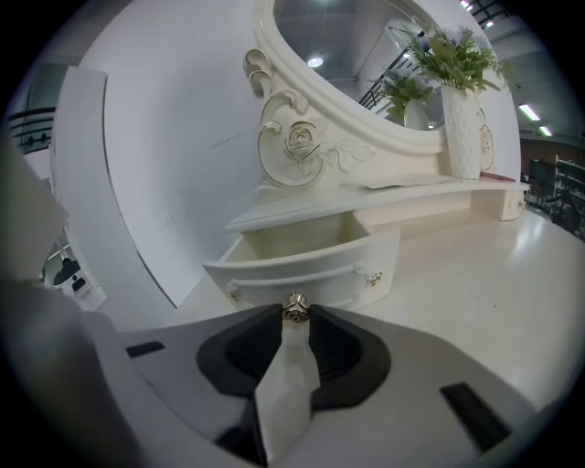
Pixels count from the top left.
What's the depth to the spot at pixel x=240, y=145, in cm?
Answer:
I'd say 26.1 centimetres.
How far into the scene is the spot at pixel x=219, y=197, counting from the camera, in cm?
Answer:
It's about 31.5 centimetres away.
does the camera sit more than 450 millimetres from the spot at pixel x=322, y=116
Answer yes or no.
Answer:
no
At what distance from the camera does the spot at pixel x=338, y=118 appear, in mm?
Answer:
Estimated at 191 millimetres.
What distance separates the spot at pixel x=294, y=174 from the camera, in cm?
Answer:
Looks like 24.5 centimetres.
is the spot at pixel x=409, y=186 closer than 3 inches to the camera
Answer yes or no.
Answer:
no
